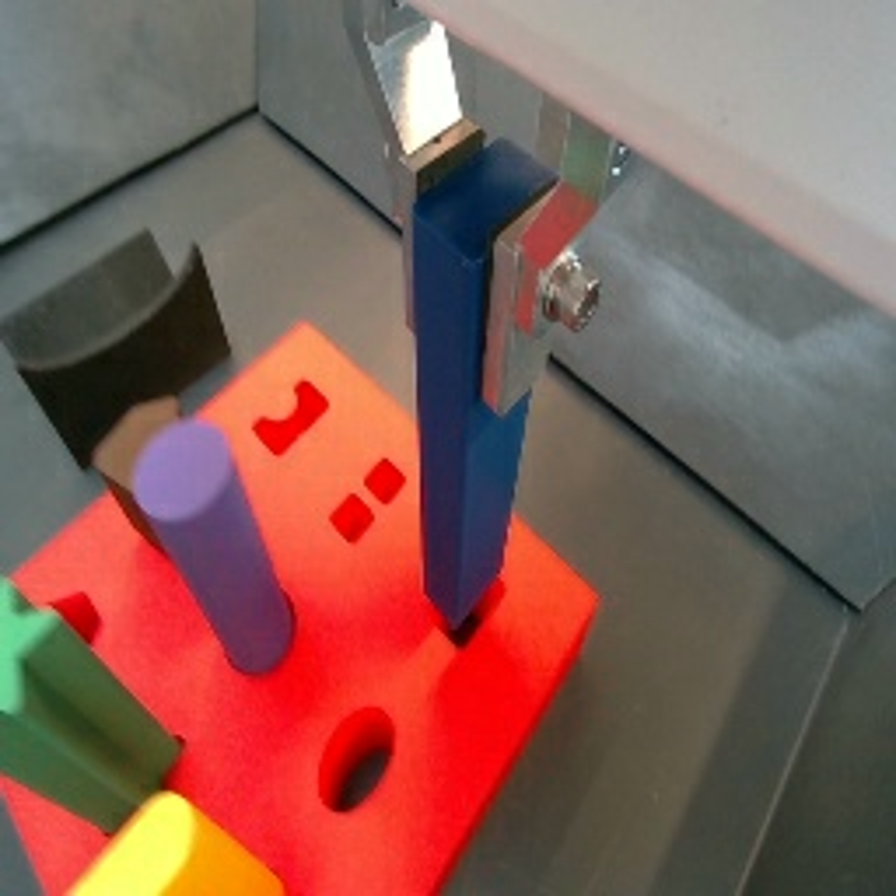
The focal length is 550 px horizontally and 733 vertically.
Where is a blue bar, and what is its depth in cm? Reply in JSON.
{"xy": [467, 453], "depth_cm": 15.8}
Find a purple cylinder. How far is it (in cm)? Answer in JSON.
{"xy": [187, 484], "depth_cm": 18.2}
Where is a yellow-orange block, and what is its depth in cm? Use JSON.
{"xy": [169, 848], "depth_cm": 13.1}
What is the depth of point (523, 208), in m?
0.12
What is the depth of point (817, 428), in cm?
32.8
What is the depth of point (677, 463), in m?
0.37
